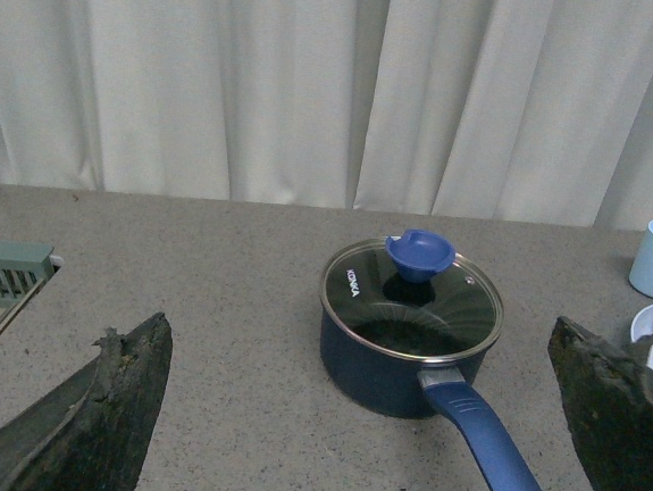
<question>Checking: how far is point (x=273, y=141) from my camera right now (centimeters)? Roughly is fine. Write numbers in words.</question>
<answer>sixty-seven centimetres</answer>
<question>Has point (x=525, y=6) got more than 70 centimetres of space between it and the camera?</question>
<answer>nope</answer>
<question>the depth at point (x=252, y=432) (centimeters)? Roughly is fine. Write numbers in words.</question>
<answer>thirty-eight centimetres</answer>
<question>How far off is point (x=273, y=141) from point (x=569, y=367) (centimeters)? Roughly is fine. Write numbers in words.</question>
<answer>sixty-two centimetres</answer>
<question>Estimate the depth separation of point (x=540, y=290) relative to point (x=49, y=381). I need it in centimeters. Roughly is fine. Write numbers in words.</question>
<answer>eighteen centimetres</answer>
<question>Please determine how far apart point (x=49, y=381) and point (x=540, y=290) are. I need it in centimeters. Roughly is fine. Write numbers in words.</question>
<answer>fifty-seven centimetres</answer>
